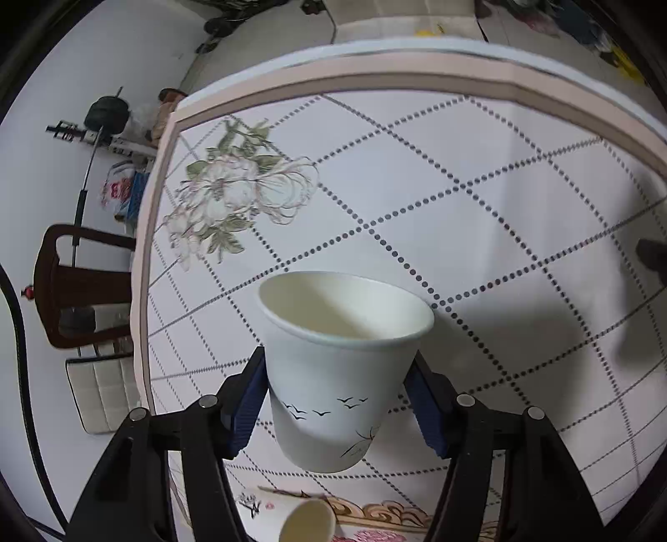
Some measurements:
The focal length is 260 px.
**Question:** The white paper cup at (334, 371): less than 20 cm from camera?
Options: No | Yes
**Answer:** Yes

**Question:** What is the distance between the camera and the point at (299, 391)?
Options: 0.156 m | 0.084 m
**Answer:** 0.084 m

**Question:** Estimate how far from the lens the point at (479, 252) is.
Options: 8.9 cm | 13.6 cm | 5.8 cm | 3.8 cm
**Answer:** 13.6 cm

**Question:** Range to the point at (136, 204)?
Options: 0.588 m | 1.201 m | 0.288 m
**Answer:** 1.201 m

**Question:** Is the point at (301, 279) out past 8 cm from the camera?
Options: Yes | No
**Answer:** Yes

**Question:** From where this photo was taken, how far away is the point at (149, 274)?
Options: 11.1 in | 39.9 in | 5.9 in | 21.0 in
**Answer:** 11.1 in

